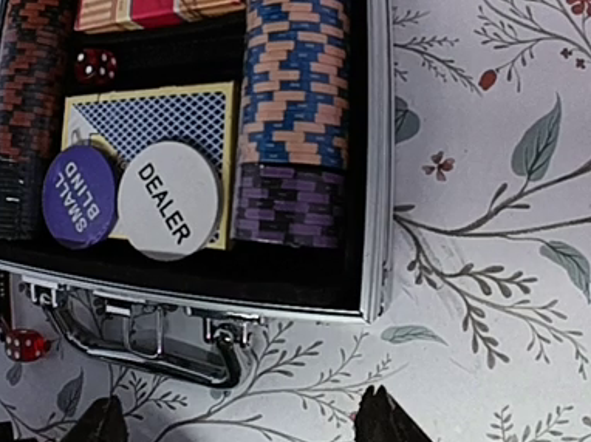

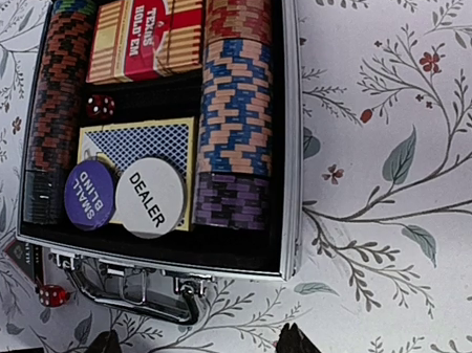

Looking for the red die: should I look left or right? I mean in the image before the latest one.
left
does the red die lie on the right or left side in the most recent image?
left
